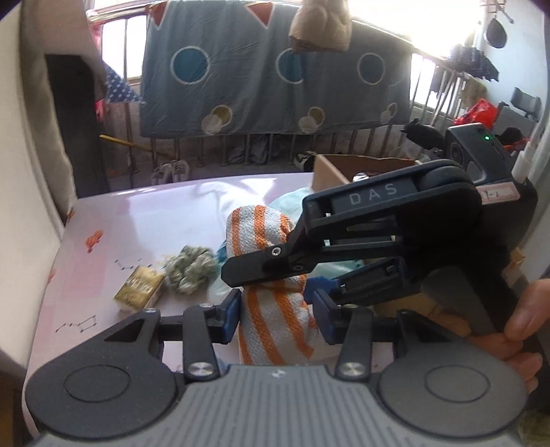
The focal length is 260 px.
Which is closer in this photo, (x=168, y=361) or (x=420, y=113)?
(x=168, y=361)

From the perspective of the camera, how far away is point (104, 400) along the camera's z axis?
4.1 cm

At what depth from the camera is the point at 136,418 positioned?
0.039 m

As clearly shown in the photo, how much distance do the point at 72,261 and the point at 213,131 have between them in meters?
1.183

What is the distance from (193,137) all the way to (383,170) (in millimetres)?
1153

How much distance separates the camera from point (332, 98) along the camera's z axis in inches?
54.00

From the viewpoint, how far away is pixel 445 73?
4.425ft

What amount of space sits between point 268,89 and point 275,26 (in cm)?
37.9

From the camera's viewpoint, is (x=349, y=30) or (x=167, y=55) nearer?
(x=349, y=30)

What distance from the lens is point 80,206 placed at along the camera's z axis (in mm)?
481

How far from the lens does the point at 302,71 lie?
123.1cm

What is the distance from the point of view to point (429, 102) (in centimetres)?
152.5

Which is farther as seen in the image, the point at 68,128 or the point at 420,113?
the point at 420,113

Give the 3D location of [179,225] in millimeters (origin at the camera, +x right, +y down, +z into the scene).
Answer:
(-187, -18, 473)

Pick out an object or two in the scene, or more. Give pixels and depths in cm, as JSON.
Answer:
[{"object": "bench", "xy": [144, 220], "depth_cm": 47.4}]

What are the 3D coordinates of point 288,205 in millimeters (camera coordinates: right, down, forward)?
(16, -42, 365)

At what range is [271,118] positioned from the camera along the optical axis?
4.579 ft

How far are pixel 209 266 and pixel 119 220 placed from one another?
27.2 centimetres
